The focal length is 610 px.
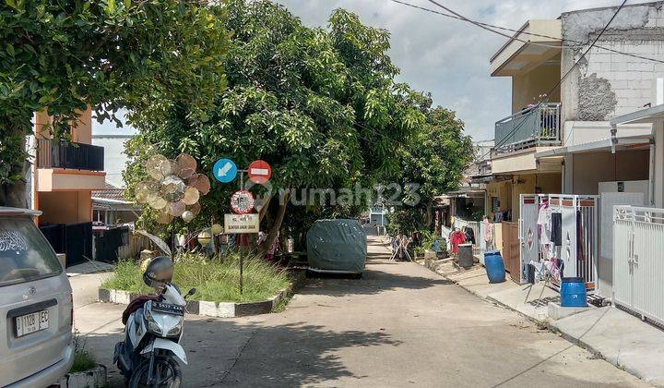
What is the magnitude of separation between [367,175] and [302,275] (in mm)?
3635

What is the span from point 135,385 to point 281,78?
34.2 ft

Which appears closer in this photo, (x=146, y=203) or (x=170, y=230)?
(x=146, y=203)

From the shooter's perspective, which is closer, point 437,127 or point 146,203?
point 146,203

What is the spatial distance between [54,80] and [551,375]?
20.3 ft

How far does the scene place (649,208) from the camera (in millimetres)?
9172

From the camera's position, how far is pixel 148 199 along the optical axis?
41.4ft

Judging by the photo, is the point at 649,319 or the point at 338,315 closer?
the point at 649,319

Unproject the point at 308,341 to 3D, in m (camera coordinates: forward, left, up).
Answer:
(9.06, 0.35, -2.20)

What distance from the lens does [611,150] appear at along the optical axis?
10.8m

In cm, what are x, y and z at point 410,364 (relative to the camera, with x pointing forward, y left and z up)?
(756, -98, -212)

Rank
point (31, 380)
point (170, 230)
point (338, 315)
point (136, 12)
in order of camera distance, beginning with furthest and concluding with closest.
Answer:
point (170, 230)
point (338, 315)
point (136, 12)
point (31, 380)

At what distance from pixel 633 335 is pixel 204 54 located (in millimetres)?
6929

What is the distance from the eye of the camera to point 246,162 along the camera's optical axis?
14008 mm

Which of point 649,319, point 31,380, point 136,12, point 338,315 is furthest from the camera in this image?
point 338,315

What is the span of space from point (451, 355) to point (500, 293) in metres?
7.03

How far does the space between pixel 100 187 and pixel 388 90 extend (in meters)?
10.7

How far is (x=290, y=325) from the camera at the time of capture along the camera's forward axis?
34.2 feet

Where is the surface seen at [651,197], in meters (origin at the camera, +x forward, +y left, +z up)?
(10.38, -5.48, -0.06)

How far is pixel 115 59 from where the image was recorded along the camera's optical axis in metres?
6.04

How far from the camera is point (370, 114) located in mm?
15508

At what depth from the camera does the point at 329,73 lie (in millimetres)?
15141

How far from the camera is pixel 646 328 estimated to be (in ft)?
28.9
